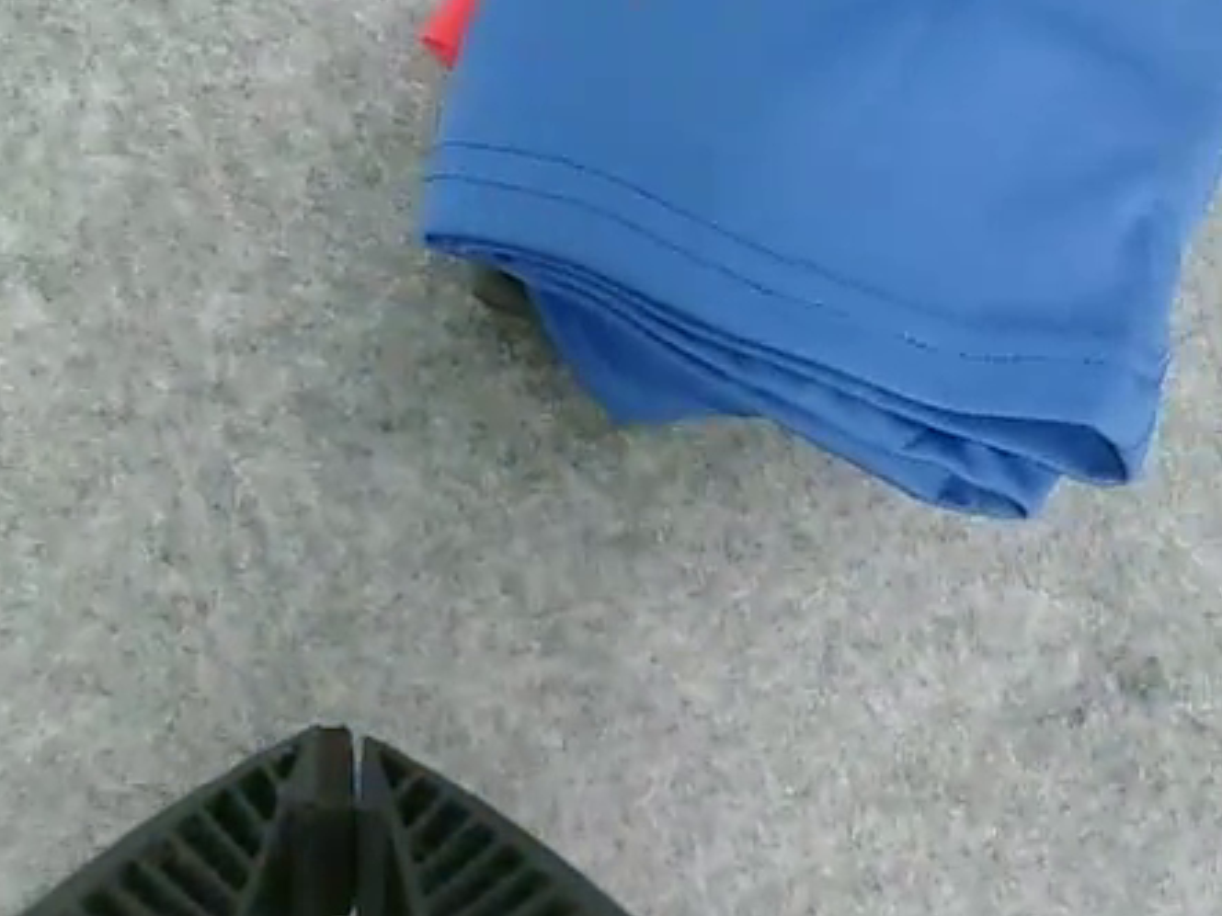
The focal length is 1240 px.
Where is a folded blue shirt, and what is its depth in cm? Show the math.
Location: (850, 150)
Endpoints: (423, 209), (1204, 209)
Apparent size = 1204 − 423 = 781 px
Actual size ≈ 14.8 cm
Depth = focal length × actual size ÷ apparent size = 1240 × 14.8 ÷ 781 = 23.5 cm
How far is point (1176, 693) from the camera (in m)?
0.313
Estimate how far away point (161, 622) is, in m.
0.269
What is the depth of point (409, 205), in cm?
28.1
